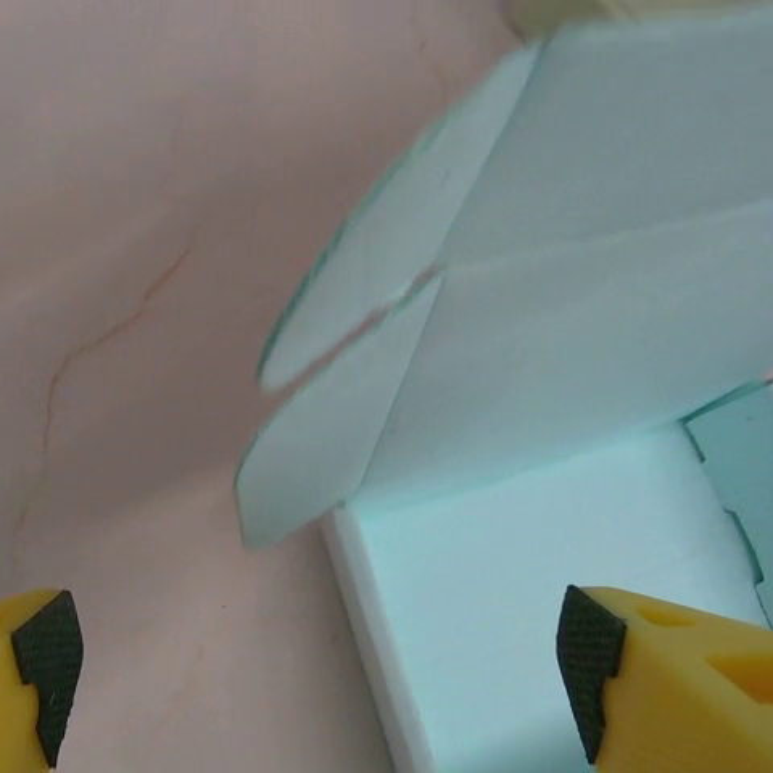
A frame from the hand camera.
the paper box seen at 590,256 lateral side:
right
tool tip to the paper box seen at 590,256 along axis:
28 mm
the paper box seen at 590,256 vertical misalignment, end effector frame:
up 48 mm
